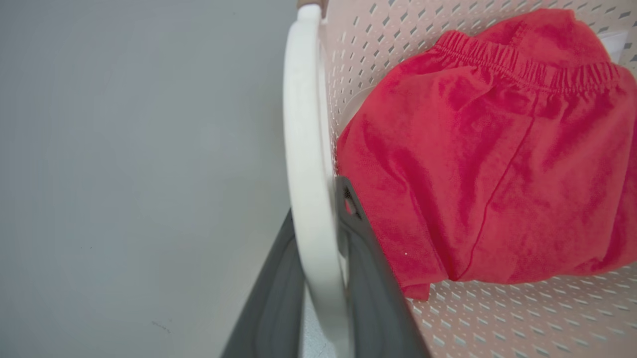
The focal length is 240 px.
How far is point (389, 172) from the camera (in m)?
0.184
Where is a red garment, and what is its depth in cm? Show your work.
Location: (488, 164)
Edges: (473, 36), (511, 284)
Apparent size = √((511 - 473)² + (284 - 36)²) = 251 px
Real size ≈ 18.3 cm
Depth = focal length · real size / apparent size = 240 · 18.3 / 251 = 17.5 cm
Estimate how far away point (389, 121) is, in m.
0.180
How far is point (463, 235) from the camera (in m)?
0.173
